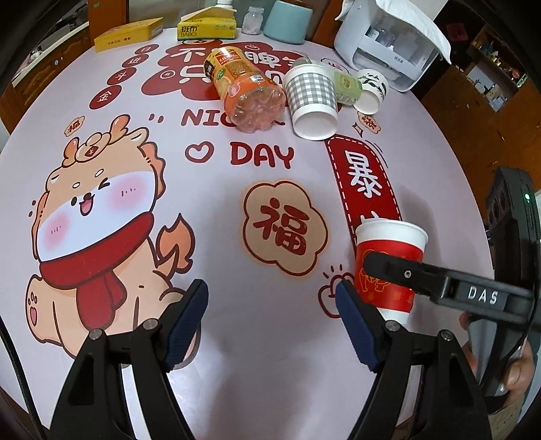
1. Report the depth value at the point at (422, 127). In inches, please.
15.6 in.
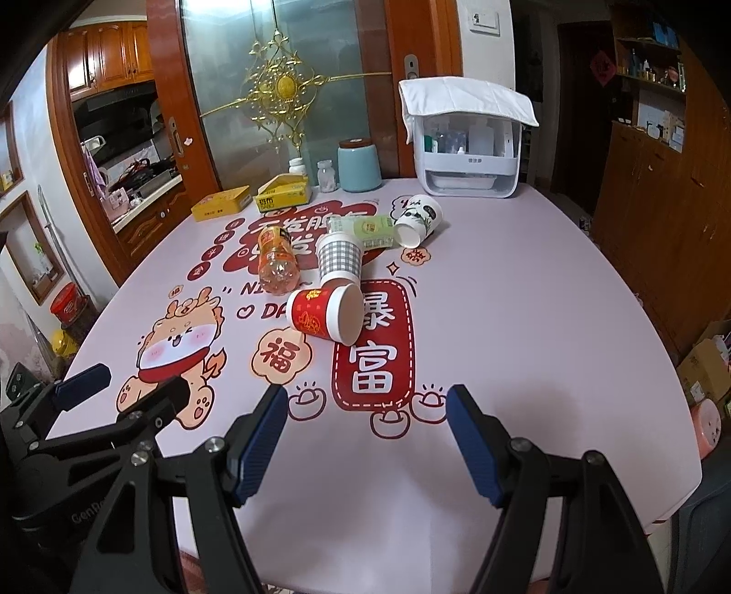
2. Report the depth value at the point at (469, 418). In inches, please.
3.6 in.
